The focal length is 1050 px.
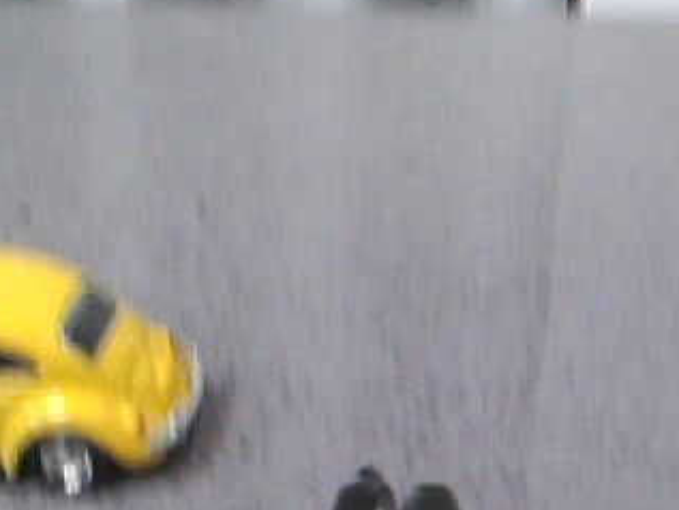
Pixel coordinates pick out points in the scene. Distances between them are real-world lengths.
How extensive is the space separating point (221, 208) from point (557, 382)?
0.496ft

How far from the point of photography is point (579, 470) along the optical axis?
0.248 metres

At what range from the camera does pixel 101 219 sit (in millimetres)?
371

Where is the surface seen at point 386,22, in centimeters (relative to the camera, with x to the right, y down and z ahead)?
(2.8, -13.6, 61.5)

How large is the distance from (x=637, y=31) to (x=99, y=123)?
1.056 ft

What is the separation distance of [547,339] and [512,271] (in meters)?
0.043

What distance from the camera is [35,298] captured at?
245 millimetres

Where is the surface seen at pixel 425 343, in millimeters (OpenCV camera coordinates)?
(25, 26, 300)

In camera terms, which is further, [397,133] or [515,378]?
[397,133]

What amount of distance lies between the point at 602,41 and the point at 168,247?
1.088ft

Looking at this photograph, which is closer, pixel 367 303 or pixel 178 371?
pixel 178 371

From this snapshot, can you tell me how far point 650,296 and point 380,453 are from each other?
11.8 centimetres

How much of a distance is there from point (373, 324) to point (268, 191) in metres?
0.103

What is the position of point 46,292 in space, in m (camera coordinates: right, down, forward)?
(-0.068, 0.009, 0.248)

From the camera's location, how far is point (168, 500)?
0.788 feet

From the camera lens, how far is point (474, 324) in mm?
310

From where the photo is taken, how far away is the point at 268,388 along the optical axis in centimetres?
27.9

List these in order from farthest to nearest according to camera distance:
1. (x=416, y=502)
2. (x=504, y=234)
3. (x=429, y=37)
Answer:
1. (x=429, y=37)
2. (x=504, y=234)
3. (x=416, y=502)

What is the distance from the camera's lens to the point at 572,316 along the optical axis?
1.031 ft

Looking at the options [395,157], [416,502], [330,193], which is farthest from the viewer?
[395,157]

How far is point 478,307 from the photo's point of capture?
319 mm

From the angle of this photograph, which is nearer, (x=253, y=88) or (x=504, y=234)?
(x=504, y=234)

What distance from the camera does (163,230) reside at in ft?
1.196
